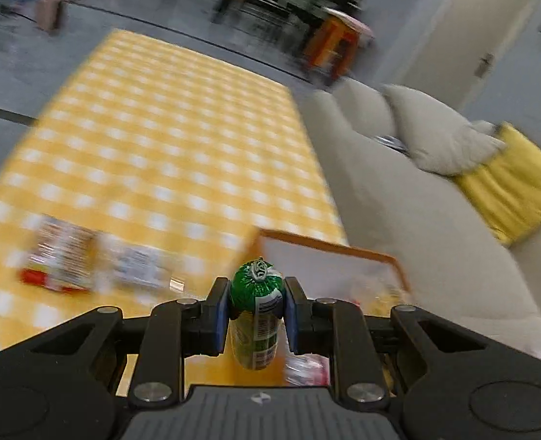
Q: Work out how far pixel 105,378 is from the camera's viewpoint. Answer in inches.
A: 2.9 in
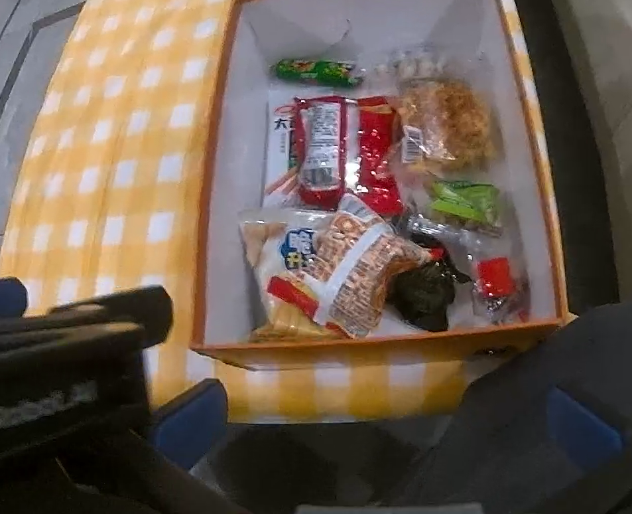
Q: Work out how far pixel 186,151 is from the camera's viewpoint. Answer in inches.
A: 18.9 in
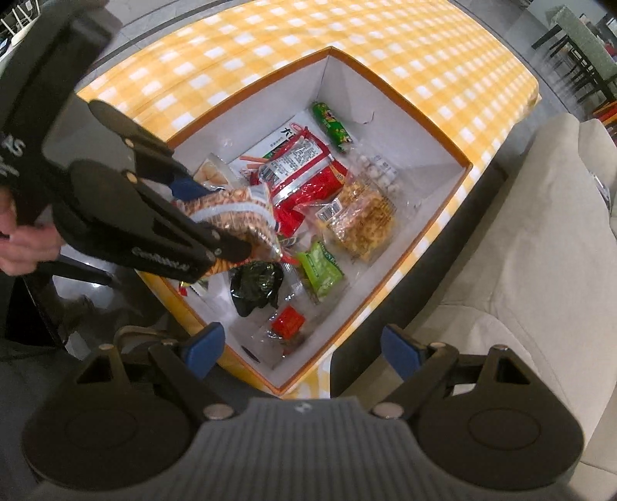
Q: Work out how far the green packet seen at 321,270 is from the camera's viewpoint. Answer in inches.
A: 11.1 in
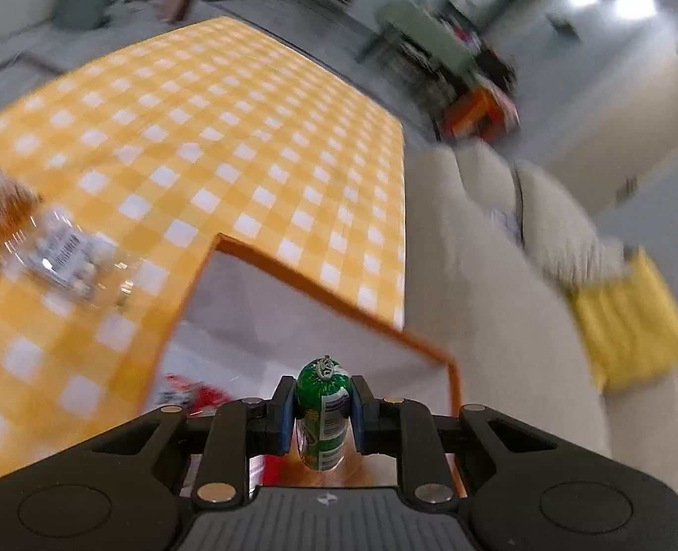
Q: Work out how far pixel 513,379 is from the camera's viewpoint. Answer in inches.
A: 23.1 in
